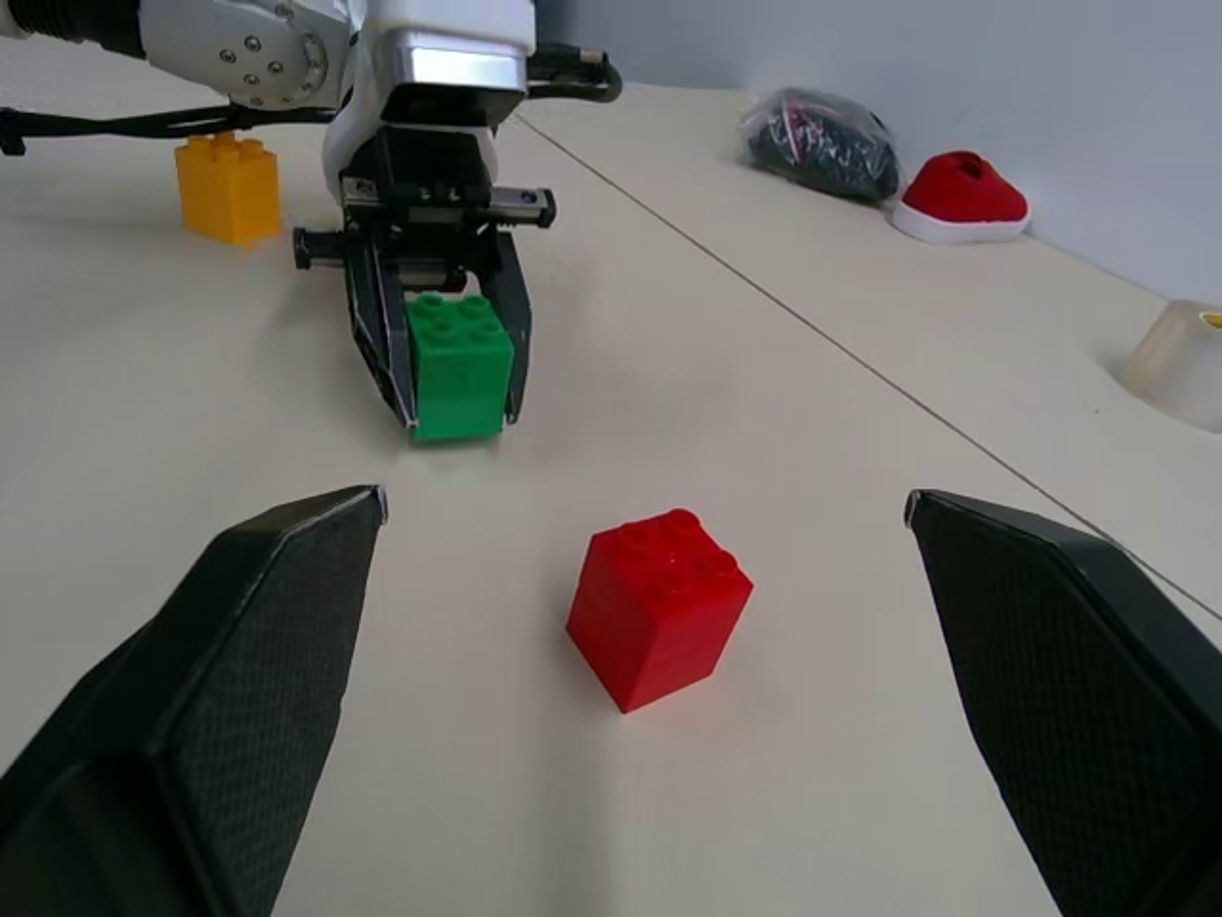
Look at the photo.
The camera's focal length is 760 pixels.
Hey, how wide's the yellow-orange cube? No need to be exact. 42 millimetres
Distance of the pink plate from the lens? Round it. Not in view
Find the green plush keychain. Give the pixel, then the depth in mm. Green plush keychain not visible
